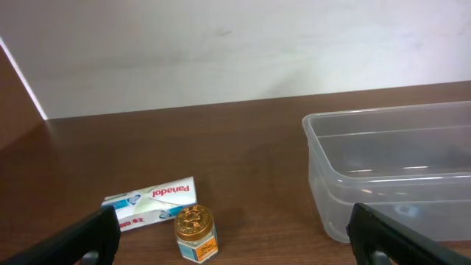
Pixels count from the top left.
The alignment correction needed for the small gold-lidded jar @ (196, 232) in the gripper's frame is 39 mm to the left and 118 mm down.
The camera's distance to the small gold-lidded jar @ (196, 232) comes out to 233 mm.
